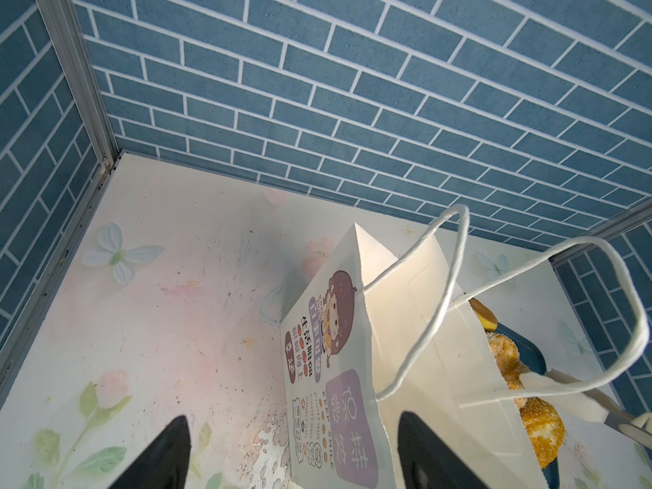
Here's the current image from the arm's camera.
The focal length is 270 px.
From where the picture was taken, the spot at (x=612, y=106) is about 0.567 m away.
The camera's distance to the spot at (x=176, y=23) is greater than its distance to the spot at (x=417, y=470) by 0.329 m.
From the viewpoint of this photo, the spot at (x=371, y=206) is 0.727 m away.
The spot at (x=349, y=421) is at a depth of 0.214 m.
Ranking the spot at (x=606, y=228) and the spot at (x=342, y=46) by depth, the farther comes out as the spot at (x=606, y=228).
